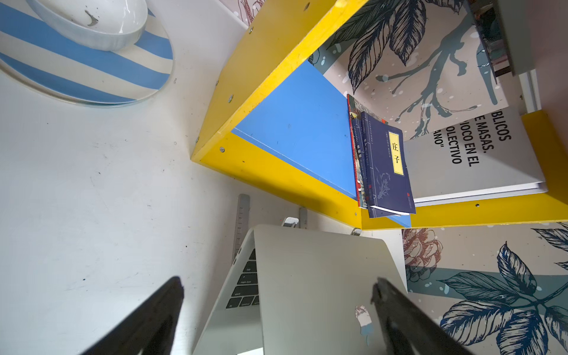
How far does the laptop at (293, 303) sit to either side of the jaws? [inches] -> Should be 0.5 in right.
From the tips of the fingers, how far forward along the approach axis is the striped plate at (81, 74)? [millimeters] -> Still 229 mm.
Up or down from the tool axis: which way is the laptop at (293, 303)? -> The gripper should go down.
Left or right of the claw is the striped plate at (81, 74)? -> Hmm, left.
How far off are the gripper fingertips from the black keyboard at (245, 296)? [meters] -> Approximately 0.203 m.
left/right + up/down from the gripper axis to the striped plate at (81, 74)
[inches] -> Move 10.4 in left and 3.1 in up.
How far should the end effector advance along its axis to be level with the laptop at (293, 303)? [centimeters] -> Something like 6.1 cm.
